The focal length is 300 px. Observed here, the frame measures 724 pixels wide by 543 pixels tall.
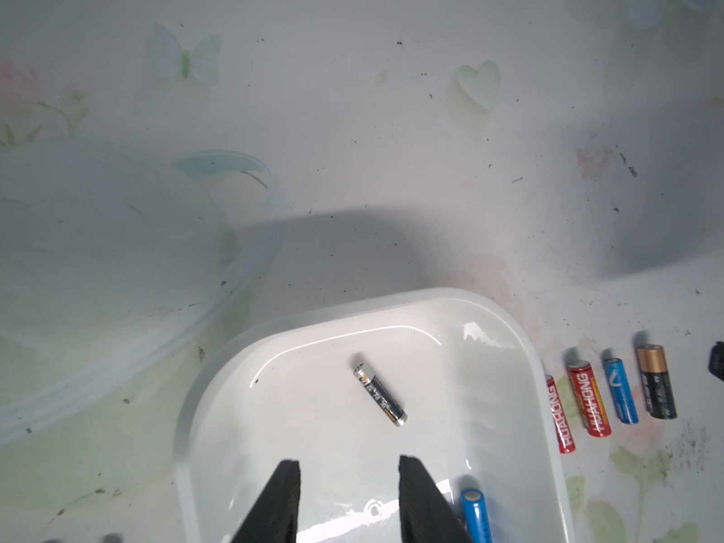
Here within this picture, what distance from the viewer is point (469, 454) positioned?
198 millimetres

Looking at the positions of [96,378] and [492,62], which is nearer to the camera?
[96,378]

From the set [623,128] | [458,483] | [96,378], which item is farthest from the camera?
[623,128]

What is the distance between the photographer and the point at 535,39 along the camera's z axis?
0.234 meters

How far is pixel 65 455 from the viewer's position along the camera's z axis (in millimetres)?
157

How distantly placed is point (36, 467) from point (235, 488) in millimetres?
107

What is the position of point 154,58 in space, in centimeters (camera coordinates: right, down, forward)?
(-12.5, -11.9, 18.3)

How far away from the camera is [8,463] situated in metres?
0.151

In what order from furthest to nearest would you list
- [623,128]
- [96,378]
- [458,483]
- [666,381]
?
[623,128] → [666,381] → [458,483] → [96,378]

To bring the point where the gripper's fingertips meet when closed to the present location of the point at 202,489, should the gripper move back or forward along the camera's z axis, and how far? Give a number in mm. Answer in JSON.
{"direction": "forward", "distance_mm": 33}

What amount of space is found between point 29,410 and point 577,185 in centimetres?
36.9

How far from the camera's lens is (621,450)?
222 mm

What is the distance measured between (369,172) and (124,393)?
0.190 meters

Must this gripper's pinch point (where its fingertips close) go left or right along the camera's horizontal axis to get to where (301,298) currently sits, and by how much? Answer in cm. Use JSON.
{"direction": "left", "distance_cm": 3.4}

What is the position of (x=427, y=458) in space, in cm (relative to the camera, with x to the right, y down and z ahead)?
(4.2, 11.2, 19.2)

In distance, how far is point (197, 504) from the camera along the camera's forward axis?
117mm

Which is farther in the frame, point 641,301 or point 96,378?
point 641,301

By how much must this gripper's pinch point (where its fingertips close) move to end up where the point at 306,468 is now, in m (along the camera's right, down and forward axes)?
(-0.030, 0.056, 0.084)

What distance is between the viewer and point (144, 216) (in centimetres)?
17.4

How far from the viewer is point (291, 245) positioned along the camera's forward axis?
188 millimetres

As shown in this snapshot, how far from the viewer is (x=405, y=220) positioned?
203 millimetres

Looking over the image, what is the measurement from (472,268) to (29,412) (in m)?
0.272

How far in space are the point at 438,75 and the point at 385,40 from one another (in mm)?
42

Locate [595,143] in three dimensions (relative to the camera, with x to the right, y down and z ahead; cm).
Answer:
(17.2, -8.8, 23.6)

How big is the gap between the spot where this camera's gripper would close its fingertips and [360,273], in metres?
0.115

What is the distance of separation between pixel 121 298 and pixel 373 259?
5.84 inches

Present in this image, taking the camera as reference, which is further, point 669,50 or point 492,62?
point 669,50
